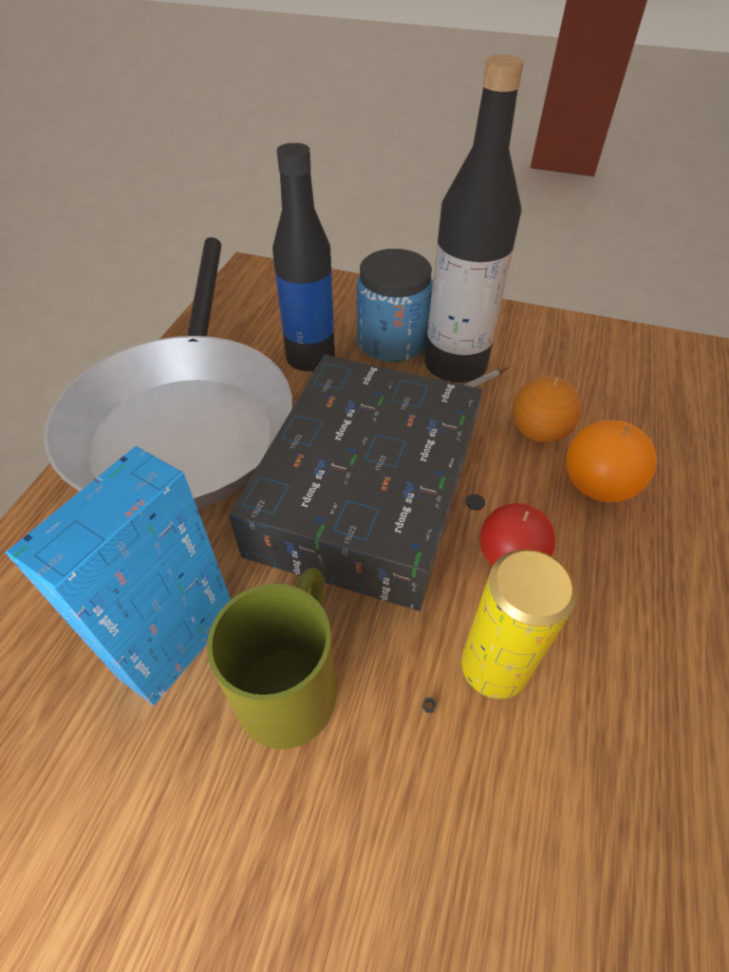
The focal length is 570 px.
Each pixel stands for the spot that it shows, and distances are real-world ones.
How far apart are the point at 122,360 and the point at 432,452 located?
1.197 ft

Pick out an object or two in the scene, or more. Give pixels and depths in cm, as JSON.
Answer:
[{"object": "coin", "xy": [475, 502], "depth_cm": 55.3}, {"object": "box", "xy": [360, 480], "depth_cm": 48.6}]

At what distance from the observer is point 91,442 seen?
597mm

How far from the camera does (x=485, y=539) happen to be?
48.3cm

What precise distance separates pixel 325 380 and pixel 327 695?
12.01 inches

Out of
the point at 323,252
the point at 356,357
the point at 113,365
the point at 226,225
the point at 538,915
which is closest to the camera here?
the point at 538,915

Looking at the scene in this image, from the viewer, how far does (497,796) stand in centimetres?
39.5

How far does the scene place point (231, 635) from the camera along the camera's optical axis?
390mm

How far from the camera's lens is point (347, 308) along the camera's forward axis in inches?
29.85

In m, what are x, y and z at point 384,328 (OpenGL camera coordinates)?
(0.023, 0.177, -0.646)

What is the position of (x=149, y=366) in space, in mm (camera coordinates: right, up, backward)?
(-242, 134, -645)

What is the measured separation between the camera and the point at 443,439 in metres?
0.517

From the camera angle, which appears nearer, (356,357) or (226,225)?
(356,357)

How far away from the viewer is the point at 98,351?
1.679 metres

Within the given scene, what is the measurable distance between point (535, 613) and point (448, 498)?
0.512 ft

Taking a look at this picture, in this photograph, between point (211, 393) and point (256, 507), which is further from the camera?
point (211, 393)

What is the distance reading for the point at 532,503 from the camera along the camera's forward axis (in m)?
0.555

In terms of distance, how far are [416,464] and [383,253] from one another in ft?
0.944
